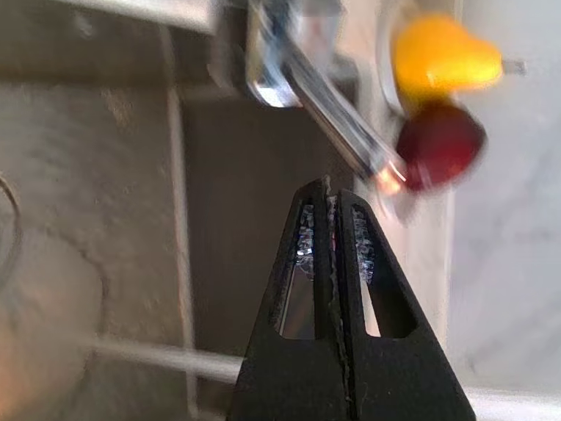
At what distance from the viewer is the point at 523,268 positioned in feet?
1.546

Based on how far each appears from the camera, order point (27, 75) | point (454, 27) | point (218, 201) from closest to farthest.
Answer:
point (27, 75) < point (454, 27) < point (218, 201)

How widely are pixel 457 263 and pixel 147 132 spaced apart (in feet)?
1.123

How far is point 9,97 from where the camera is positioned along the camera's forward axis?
1.119 feet

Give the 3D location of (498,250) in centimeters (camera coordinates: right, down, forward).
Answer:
(22.0, 4.1, 48.0)

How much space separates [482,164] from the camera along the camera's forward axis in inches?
18.69

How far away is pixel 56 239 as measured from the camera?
384 mm

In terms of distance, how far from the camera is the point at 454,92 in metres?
0.412

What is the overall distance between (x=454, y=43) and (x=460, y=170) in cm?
10.4

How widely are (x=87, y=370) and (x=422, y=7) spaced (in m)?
0.454

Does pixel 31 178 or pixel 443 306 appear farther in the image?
pixel 443 306

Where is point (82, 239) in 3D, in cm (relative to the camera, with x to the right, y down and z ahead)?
(-16.8, 2.4, 40.6)

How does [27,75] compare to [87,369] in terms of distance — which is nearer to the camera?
[27,75]

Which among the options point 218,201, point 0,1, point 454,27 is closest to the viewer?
point 0,1

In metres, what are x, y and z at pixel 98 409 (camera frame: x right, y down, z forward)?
(-0.166, 0.181, 0.433)

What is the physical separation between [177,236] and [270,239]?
0.104 meters

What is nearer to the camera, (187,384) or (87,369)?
(87,369)

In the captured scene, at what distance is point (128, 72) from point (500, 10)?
344 millimetres

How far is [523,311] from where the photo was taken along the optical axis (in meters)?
0.479

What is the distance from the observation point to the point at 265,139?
450mm

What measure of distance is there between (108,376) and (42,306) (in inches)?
4.06

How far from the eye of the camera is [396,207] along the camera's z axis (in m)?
0.447

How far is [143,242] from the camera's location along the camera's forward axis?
18.24 inches
